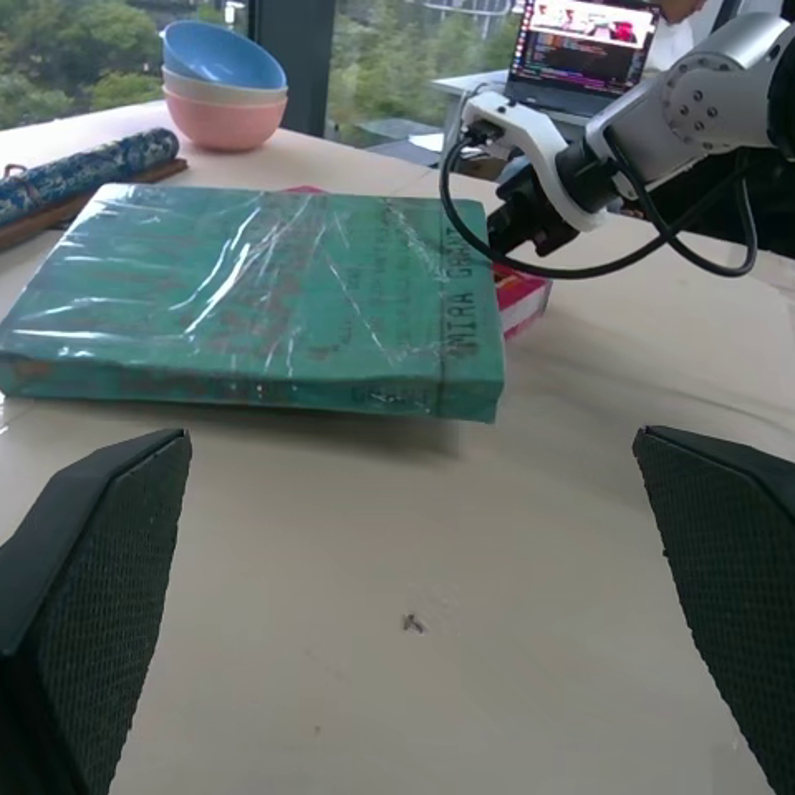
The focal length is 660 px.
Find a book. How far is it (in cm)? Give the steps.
Position in the image: (333, 302)
Endpoints: (27, 287), (496, 312)
Size in the image = √((496 - 27)² + (312 - 287)²) = 470 px
Physical size ≈ 24.4 cm
Distance = focal length × physical size / size in the image = 660 × 24.4 / 470 = 34.3 cm
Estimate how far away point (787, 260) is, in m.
0.59
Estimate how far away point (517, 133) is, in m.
0.38
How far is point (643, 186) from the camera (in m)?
0.36
